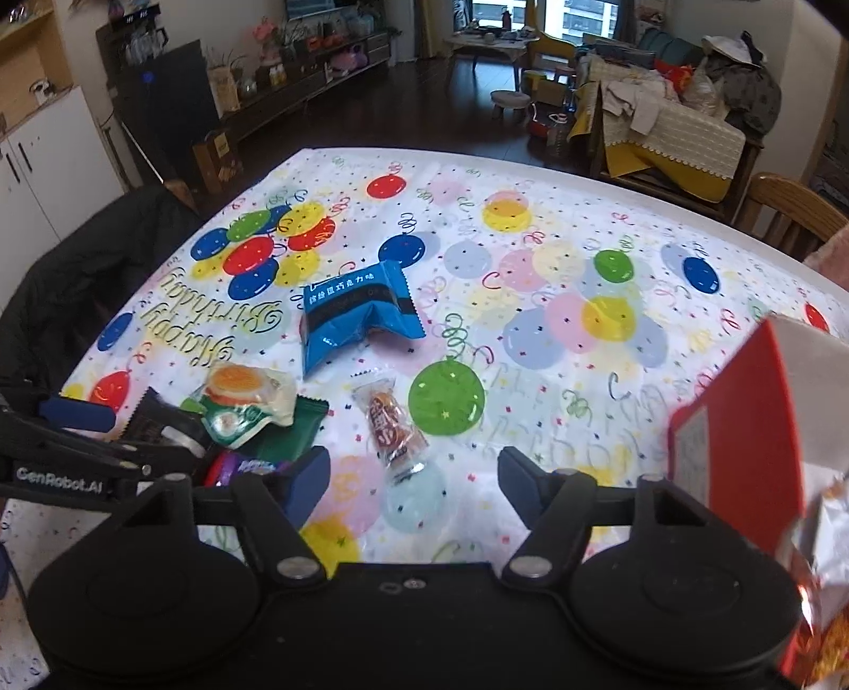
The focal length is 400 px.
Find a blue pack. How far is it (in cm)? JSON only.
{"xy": [356, 313], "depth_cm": 22.5}
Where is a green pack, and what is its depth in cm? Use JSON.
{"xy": [244, 404], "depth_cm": 18.6}
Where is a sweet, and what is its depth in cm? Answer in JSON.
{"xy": [393, 425], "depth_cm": 21.0}
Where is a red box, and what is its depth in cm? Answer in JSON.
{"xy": [743, 436], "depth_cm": 12.5}
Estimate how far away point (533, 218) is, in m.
0.33
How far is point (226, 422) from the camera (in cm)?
18.0
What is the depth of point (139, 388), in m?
0.24
